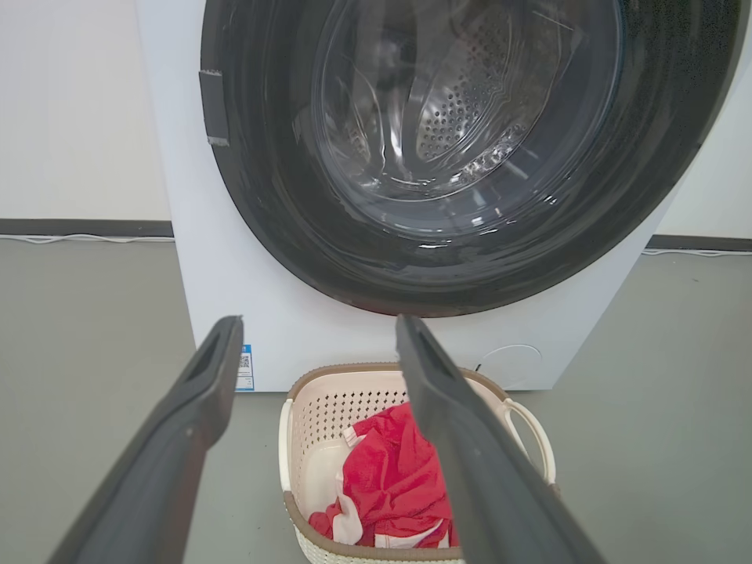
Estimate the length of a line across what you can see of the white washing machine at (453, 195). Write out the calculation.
True size ≈ 56.6 cm
Opposite edges: (168, 195), (672, 195)
Size in pixels = 672 - 168 = 504 px
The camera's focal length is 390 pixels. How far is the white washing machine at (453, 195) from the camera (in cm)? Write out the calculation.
Depth = focal length × true size / size in pixels = 390 × 56.6 / 504 = 43.8 cm
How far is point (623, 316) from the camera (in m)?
0.938
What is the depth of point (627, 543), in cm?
51.2
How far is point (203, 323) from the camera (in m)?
0.551
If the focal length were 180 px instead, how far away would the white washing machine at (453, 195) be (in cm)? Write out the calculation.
Depth = focal length × true size / size in pixels = 180 × 56.6 / 504 = 20.2 cm
